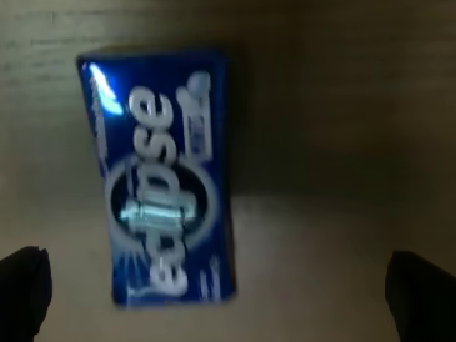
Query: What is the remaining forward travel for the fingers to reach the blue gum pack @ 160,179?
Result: It's 1.6 cm.
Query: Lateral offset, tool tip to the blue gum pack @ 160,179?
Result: Maybe 1.7 cm to the left.
